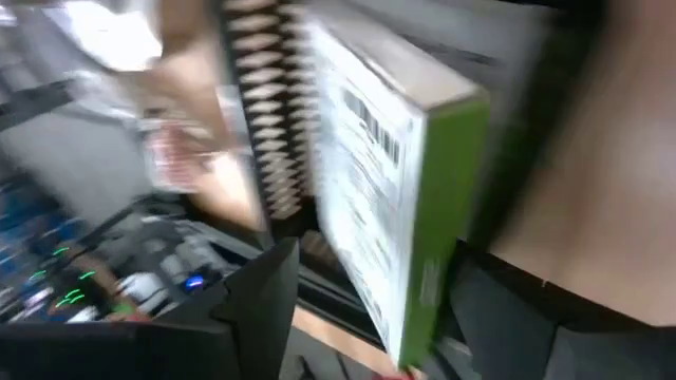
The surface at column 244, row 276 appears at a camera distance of 7.7 cm.
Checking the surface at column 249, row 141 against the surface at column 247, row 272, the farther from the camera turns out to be the surface at column 249, row 141.
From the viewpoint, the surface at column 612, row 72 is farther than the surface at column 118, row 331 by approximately 7.2 cm.
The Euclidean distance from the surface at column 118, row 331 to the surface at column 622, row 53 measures 14.0 cm.
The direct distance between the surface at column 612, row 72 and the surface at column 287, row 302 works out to 12.1 cm.
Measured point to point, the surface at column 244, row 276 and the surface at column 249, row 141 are 8.4 cm apart.
